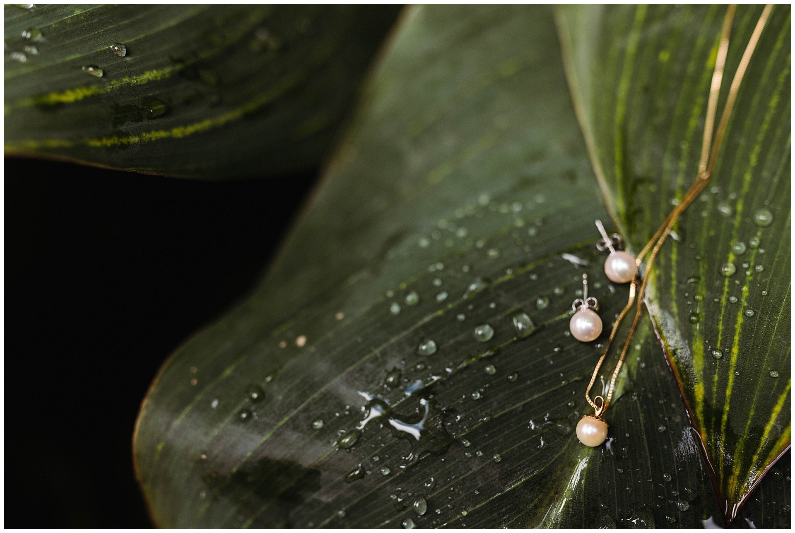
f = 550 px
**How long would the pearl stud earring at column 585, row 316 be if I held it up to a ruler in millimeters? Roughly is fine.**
14 mm

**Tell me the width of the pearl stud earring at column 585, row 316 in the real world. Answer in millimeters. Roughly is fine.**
6 mm

